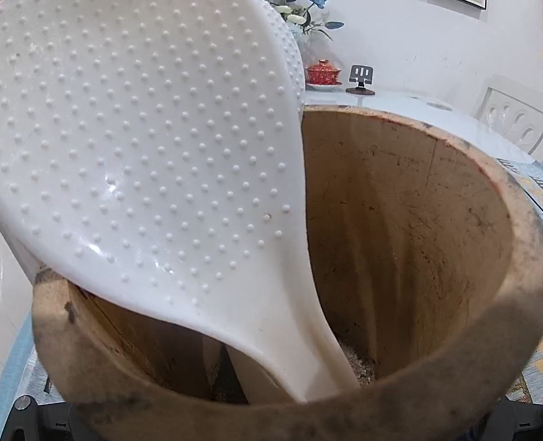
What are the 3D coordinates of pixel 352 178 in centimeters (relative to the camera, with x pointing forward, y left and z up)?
(8.7, -2.5, 1.4)

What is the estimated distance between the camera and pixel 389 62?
2.729 ft

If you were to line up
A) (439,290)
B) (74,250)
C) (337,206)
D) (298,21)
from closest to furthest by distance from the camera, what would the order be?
(74,250) → (439,290) → (337,206) → (298,21)

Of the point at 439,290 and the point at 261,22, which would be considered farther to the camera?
the point at 439,290

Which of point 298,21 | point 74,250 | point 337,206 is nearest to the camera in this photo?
point 74,250

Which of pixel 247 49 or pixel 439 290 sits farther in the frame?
pixel 439 290

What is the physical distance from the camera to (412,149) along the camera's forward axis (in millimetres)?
67

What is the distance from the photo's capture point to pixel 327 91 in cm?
82.8

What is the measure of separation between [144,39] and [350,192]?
74mm

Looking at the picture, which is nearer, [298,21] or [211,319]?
[211,319]

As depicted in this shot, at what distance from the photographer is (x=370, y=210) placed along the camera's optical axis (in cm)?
8.9

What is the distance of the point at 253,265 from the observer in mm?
58

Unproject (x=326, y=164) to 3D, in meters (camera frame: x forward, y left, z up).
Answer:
(0.089, -0.017, 0.018)

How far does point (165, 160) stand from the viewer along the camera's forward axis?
0.05m

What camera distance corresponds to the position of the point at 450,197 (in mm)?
61

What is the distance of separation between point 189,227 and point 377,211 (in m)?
0.06

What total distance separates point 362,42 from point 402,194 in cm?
97.1

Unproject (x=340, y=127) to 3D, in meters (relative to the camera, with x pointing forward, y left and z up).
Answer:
(0.079, -0.020, 0.028)

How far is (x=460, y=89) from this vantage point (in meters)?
0.84

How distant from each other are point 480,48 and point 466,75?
0.14 metres

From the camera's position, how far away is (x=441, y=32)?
726mm

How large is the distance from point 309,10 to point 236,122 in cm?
91.1

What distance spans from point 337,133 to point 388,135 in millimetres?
16
